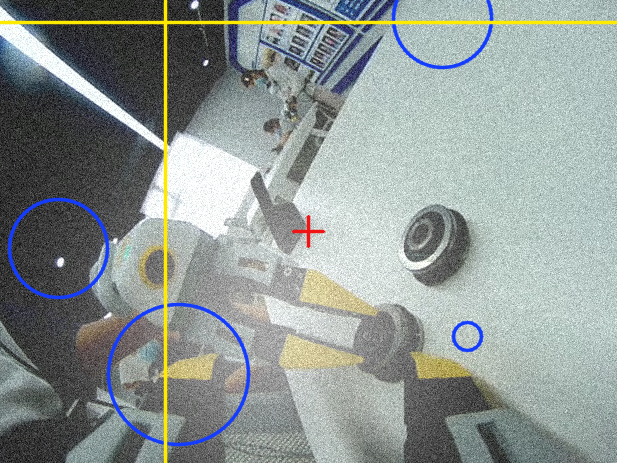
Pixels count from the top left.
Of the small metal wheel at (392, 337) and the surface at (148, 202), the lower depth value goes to the small metal wheel at (392, 337).
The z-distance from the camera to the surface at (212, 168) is 3.93 m.
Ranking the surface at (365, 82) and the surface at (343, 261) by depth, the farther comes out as the surface at (365, 82).
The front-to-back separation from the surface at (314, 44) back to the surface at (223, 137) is 1.33 m.
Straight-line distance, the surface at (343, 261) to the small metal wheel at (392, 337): 0.14 m.
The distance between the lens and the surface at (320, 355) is 0.13 m.
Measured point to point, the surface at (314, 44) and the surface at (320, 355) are 3.44 m apart.
